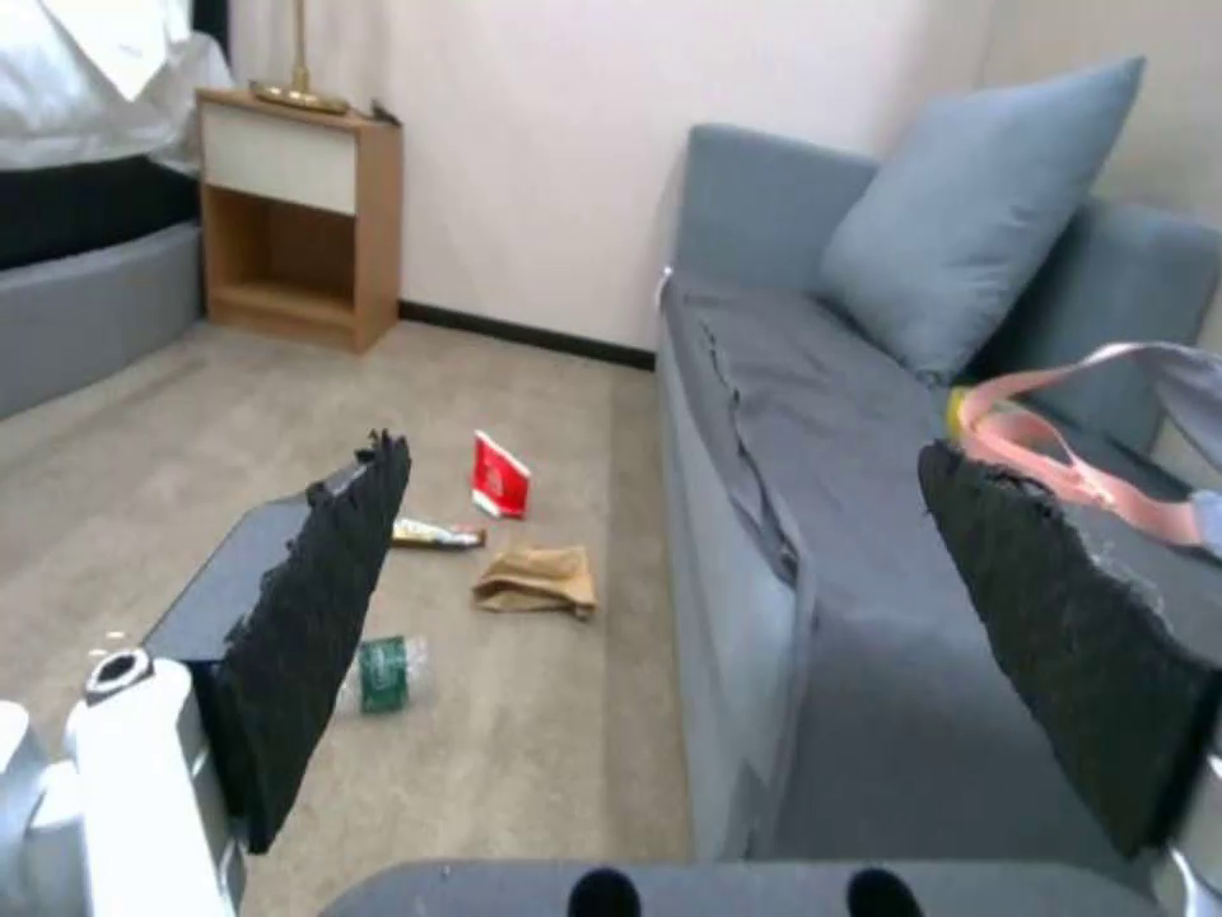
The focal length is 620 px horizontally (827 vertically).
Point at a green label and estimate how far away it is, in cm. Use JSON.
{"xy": [383, 657], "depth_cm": 74.6}
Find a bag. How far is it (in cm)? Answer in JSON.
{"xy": [999, 434], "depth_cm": 86.7}
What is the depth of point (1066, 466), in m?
0.83
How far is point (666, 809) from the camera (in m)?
0.74
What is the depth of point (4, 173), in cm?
106.6
